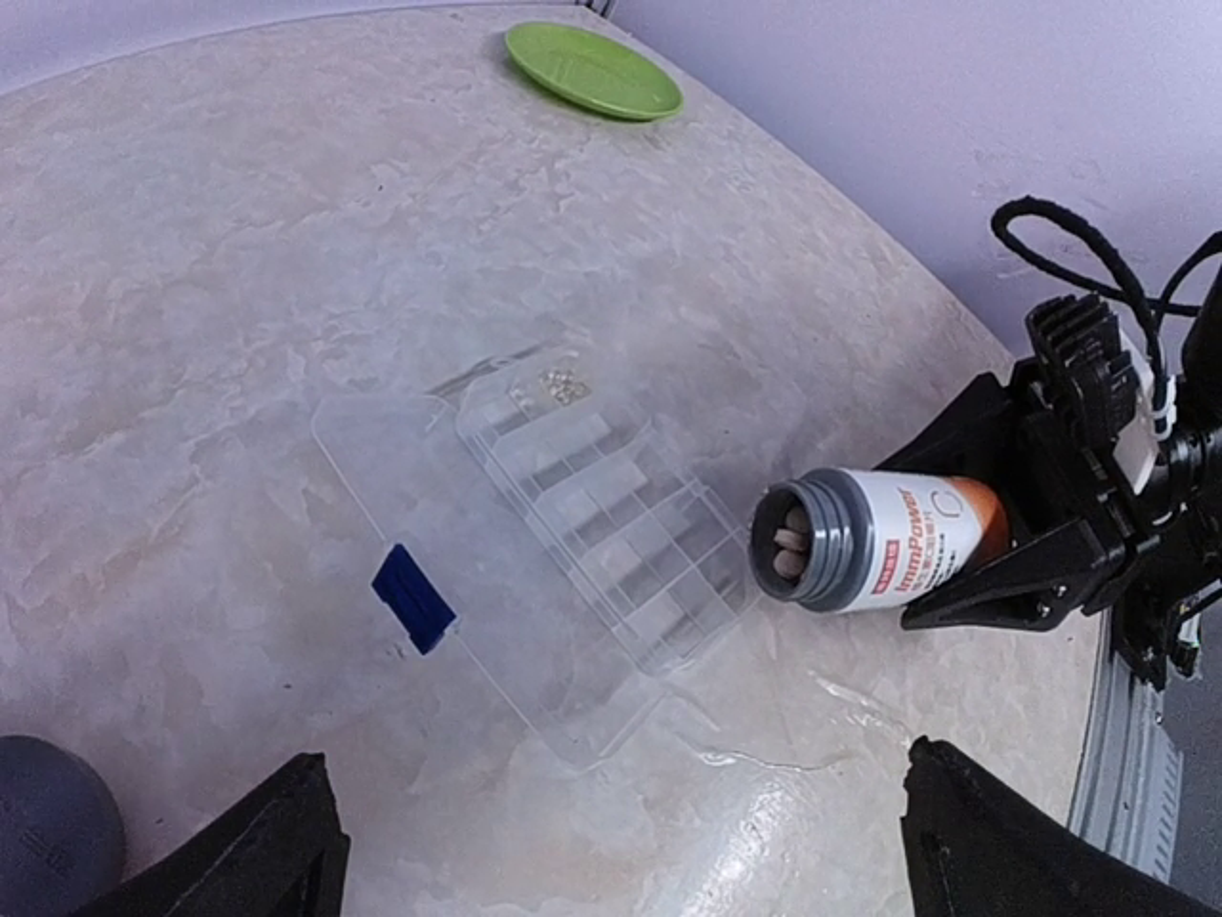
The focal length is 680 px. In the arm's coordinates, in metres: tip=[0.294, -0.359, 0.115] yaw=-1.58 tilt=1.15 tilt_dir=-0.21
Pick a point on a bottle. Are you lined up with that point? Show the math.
Bottle: pixel (842, 539)
Going straight down, the gripper lands at: (475, 842)
Offset right in the image ~ 0.099 m
Offset up in the image ~ 0.089 m
Image right, in the arm's axes = (cos(yaw), sin(yaw)) = (cos(-1.58), sin(-1.58)) = (-0.009, -1.000)
Image up, in the arm's axes = (-sin(yaw), cos(yaw)) = (1.000, -0.009)
Move = offset right * image right + offset up * image up = 0.099 * (-0.009, -1.000) + 0.089 * (1.000, -0.009) = (0.088, -0.100) m
Target = tip + move = (0.294, -0.359) + (0.088, -0.100) = (0.382, -0.459) m
Length of the move = sqrt(0.088**2 + (-0.100)**2) = 0.133 m
Lined up (within 0.02 m)? 0.133 >= 0.02, so no
